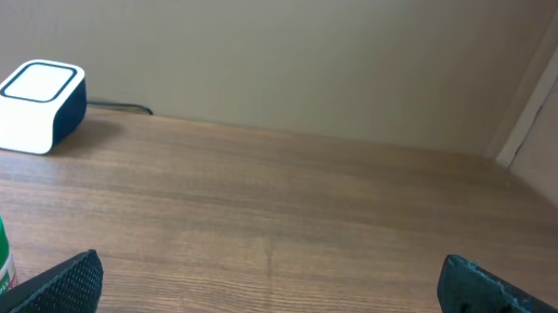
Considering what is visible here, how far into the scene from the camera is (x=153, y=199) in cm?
40.9

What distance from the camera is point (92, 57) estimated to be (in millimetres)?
562

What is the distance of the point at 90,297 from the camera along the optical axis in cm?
9.0

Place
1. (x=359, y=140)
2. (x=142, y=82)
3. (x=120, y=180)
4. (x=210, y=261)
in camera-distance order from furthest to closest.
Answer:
(x=359, y=140)
(x=142, y=82)
(x=120, y=180)
(x=210, y=261)

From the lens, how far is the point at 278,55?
58.8 cm

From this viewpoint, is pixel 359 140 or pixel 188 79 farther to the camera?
pixel 359 140

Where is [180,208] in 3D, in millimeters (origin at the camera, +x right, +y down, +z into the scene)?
(-114, 60, 403)

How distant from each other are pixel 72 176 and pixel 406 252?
0.405 meters

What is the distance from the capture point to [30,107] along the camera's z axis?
42.8 cm

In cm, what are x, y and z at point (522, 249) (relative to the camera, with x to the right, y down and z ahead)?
(31.5, 12.1, 46.2)

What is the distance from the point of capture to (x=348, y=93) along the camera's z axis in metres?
0.632

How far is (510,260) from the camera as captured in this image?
17.16 inches

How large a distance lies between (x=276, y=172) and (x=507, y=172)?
0.470 meters

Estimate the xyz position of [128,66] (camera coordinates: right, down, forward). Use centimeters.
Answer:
(-25.3, -15.1, 57.4)

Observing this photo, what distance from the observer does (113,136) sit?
0.521 m

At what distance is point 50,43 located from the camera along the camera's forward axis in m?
0.545

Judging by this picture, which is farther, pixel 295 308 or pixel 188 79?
pixel 188 79

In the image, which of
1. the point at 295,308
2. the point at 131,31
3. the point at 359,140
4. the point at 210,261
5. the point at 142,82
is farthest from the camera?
the point at 359,140

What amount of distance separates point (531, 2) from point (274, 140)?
1.615 ft

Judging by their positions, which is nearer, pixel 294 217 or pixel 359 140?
pixel 294 217

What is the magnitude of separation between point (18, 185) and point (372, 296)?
0.398 metres

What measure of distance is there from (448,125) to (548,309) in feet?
2.227

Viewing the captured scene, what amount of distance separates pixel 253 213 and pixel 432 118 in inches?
16.92
